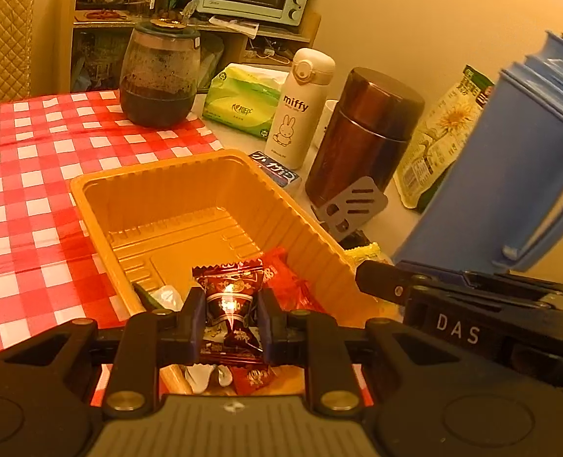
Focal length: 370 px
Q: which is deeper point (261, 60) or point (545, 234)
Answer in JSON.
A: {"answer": "point (261, 60)"}
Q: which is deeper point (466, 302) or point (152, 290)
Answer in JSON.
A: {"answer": "point (152, 290)"}
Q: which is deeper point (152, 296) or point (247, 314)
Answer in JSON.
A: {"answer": "point (152, 296)"}
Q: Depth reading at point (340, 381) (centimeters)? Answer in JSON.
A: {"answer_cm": 7.0}
